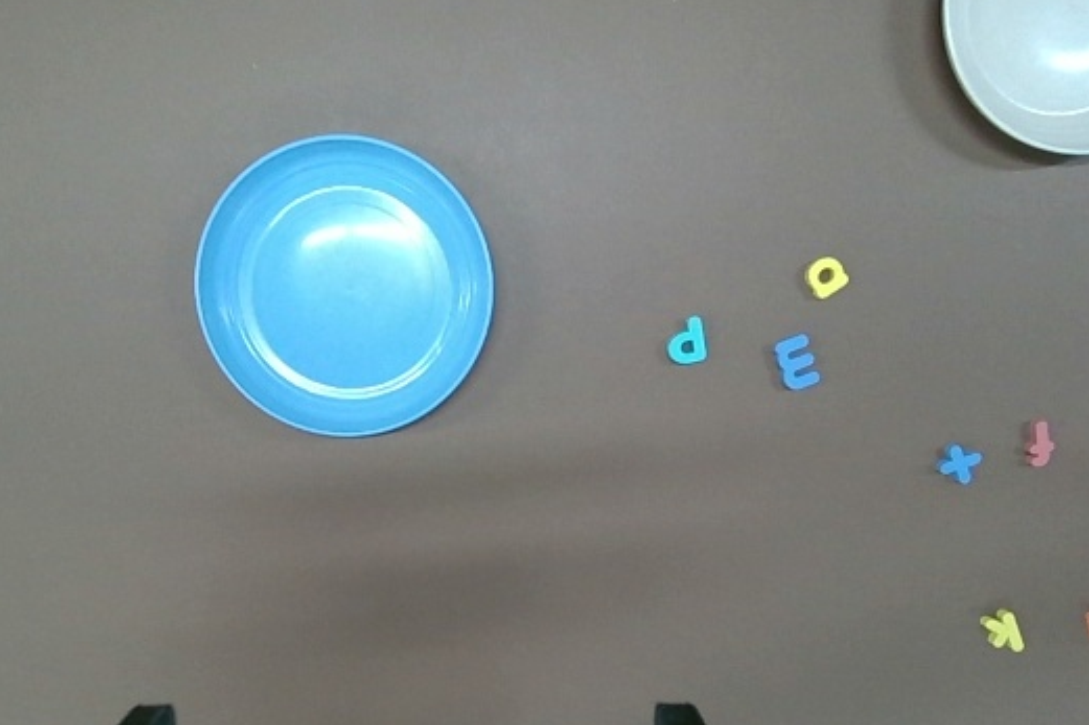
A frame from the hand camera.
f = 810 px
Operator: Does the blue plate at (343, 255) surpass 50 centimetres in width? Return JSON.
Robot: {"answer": false}
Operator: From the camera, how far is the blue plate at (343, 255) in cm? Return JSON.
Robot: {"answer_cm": 55.2}
